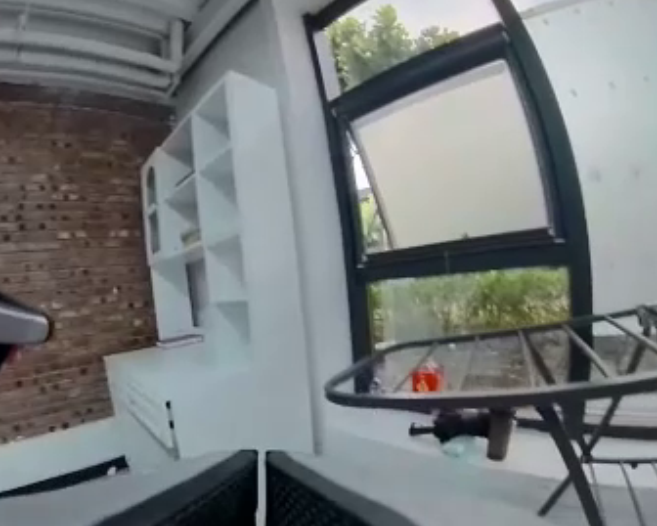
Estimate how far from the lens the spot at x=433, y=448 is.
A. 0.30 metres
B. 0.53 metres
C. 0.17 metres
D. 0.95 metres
D
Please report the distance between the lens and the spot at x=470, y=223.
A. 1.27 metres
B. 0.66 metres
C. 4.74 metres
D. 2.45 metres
A
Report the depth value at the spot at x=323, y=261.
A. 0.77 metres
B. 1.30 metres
B
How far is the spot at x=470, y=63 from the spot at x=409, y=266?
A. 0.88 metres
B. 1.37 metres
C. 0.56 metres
A
